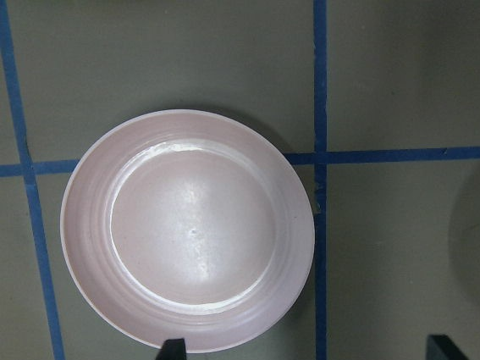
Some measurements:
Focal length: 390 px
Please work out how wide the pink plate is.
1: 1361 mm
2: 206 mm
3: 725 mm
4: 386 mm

2

